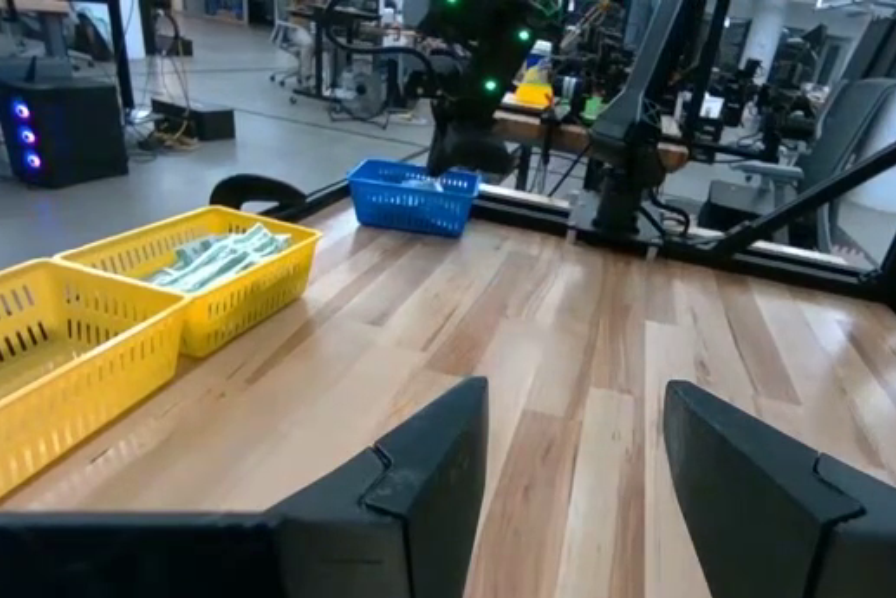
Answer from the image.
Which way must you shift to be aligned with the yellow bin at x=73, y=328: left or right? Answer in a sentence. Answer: I'd say left.
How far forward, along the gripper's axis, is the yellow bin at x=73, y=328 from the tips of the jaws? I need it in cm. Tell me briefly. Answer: Approximately 25.3cm.
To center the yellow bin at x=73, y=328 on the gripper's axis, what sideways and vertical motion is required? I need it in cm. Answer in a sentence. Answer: It's 32.0cm left and 8.0cm down in the gripper's frame.
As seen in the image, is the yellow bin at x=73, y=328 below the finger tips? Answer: No.
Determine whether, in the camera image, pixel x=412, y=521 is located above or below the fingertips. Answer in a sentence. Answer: Pixel x=412, y=521 appears below the fingertips in the camera image.
